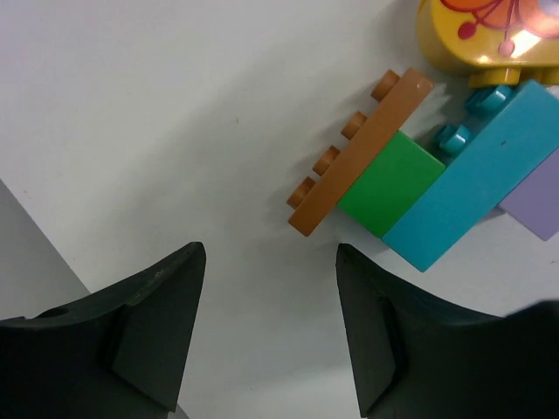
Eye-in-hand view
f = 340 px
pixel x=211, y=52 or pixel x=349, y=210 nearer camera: pixel x=349, y=210
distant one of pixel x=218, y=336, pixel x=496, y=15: pixel x=218, y=336
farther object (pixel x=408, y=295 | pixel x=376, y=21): pixel x=376, y=21
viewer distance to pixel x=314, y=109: 14 cm
